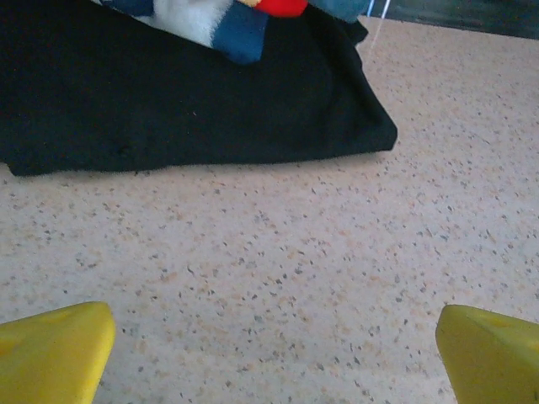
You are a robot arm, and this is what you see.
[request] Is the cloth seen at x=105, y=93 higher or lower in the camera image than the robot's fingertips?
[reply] Higher
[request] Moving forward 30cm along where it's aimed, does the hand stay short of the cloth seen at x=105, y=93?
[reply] Nope
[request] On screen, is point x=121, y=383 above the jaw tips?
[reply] Nope
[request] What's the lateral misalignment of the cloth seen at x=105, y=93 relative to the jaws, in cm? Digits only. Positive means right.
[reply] -9.5
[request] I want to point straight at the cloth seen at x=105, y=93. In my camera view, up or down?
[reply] up
